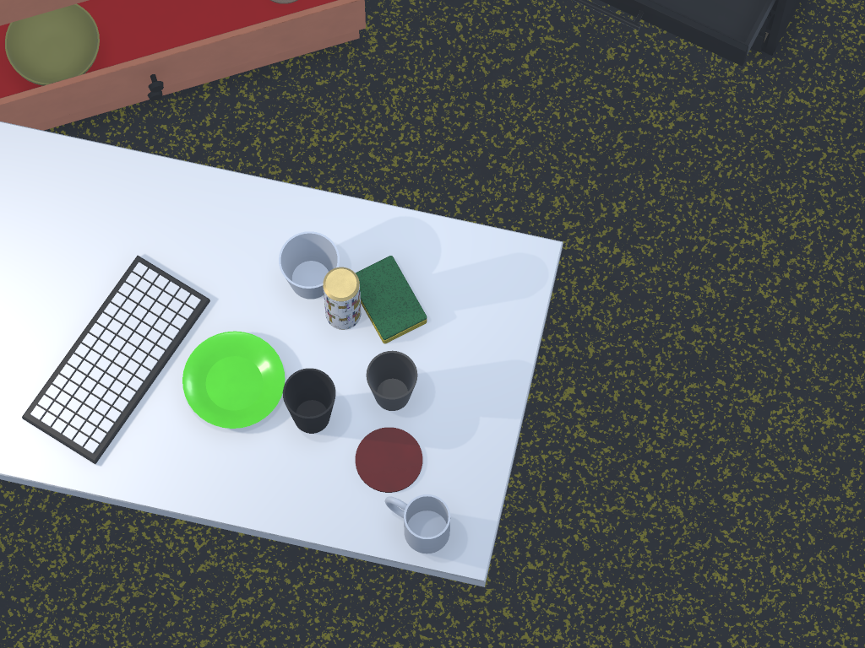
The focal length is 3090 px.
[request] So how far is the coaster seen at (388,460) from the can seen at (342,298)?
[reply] 0.25 m.
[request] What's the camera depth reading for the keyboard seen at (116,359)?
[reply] 4.55 m.
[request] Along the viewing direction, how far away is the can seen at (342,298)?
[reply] 4.46 m.
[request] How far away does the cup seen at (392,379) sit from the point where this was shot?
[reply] 4.56 m.
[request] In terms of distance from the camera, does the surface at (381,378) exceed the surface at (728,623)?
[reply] No.
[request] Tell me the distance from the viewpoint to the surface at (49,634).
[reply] 5.37 m.
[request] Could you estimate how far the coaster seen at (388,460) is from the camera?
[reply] 4.52 m.
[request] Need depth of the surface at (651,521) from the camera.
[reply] 5.44 m.
